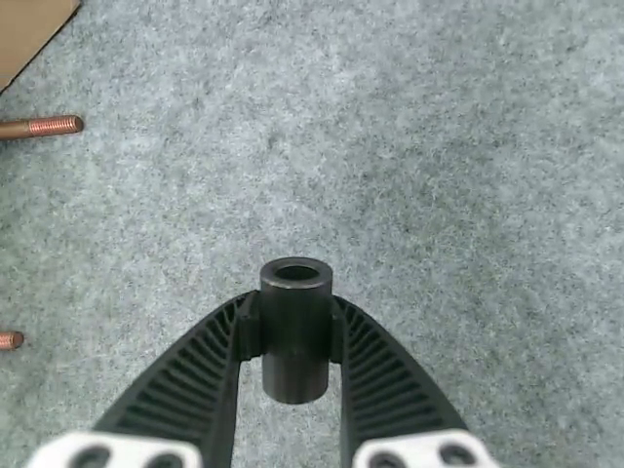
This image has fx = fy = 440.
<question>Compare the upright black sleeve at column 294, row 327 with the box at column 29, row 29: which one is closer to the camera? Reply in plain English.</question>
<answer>The upright black sleeve is closest.</answer>
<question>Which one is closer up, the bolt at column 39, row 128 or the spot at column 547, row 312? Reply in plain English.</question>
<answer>The spot at column 547, row 312 is the nearer one.</answer>
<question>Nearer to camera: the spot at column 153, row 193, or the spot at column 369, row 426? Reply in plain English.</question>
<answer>the spot at column 369, row 426</answer>
